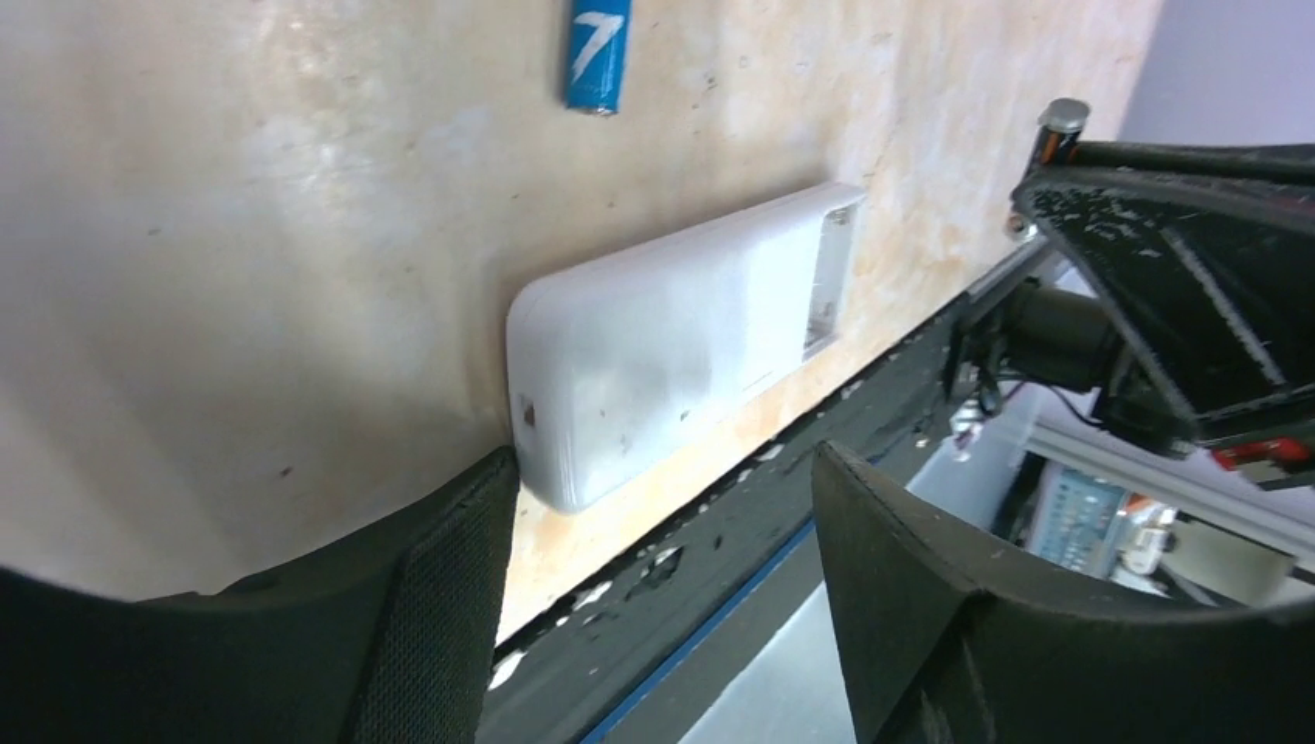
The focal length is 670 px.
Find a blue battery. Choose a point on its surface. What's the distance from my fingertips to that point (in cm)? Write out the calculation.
Where the fingertips would meet: pixel (668, 459), depth ≈ 14.9 cm
Blue battery: pixel (591, 76), depth ≈ 12.2 cm
Ahead = object depth − fingertip depth = 12.2 − 14.9 = -2.7 cm
Right of the fingertips ≈ -1.4 cm
Down from the fingertips ≈ -7.3 cm
Total distance = √(ahead² + right² + down²) = √((-2.7)² + (-1.4)² + (-7.3)²) = 7.9 cm
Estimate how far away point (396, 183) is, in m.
0.11
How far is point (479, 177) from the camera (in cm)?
12.1
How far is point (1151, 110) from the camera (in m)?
0.60
